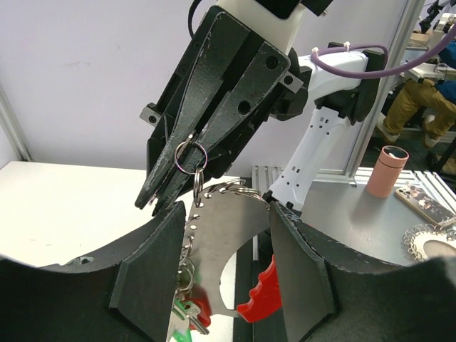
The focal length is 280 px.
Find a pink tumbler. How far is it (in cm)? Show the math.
Position in the image: (393, 158)
Edge pixels: (376, 197), (397, 148)
Size in pixels = sqrt((397 - 376)^2 + (197 - 148)^2) = 53 px
True size: about 14.3 cm
Depth = focal length * true size / size in pixels = 280 * 14.3 / 53 = 75.5 cm
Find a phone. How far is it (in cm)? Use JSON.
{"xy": [412, 195], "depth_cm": 77.0}
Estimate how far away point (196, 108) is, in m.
0.161
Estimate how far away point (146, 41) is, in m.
0.667
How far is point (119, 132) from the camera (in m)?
0.816
